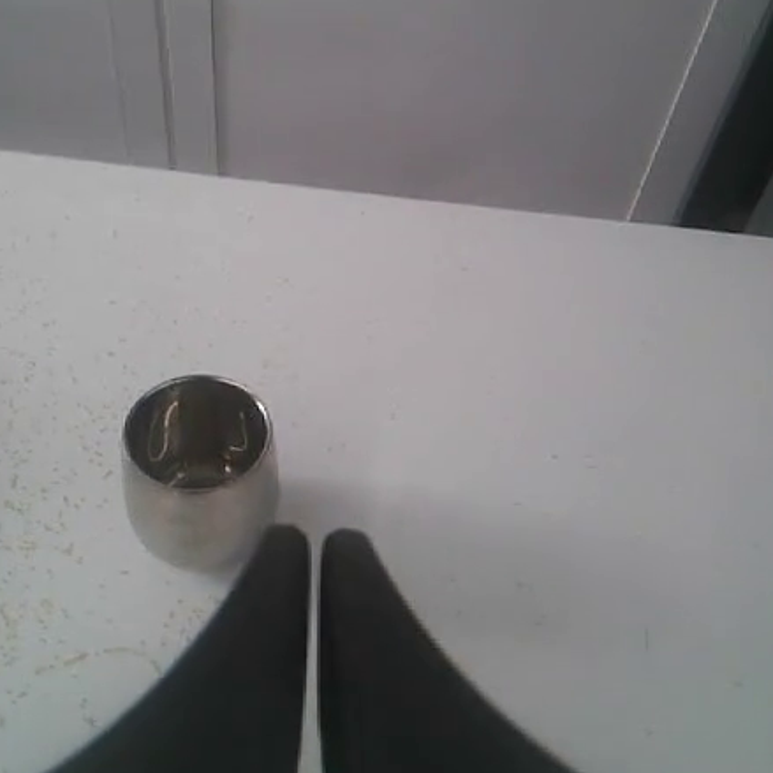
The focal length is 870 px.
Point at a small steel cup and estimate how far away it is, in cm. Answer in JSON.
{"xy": [198, 437], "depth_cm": 43.3}
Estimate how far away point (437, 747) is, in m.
0.069
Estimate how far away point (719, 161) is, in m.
1.044
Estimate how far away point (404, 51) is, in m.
1.011
